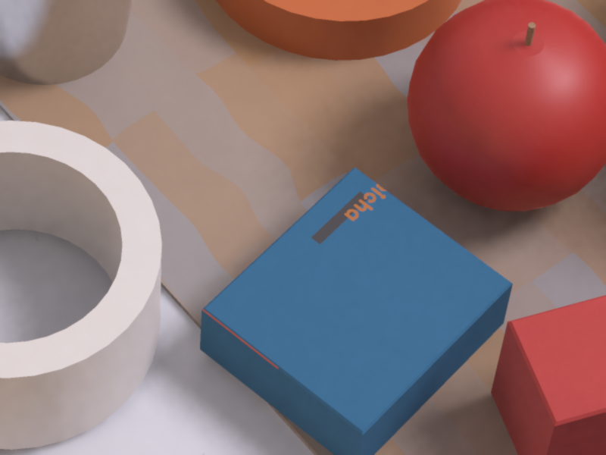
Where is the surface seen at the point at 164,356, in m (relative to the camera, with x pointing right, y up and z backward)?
(-0.048, -0.045, -0.912)

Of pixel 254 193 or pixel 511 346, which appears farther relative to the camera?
pixel 254 193

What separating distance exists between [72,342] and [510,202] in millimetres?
168

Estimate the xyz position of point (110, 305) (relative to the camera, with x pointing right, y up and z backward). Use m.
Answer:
(-0.063, -0.026, -0.862)

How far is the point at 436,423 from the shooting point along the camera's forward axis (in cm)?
90.0

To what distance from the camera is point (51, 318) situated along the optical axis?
91.7 cm

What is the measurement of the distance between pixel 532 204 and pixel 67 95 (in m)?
0.179

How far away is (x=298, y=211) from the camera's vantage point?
0.945 meters

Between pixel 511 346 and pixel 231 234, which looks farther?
pixel 231 234

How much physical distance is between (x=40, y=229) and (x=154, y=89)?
7.6cm

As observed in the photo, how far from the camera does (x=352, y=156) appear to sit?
37.80 inches

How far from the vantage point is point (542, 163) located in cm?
90.3

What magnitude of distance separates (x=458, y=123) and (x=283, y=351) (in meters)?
0.101

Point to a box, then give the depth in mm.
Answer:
[354,317], 889 mm

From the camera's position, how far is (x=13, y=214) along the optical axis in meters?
0.926

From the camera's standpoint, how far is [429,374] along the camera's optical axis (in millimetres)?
886

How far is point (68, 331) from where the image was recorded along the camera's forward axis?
856 millimetres
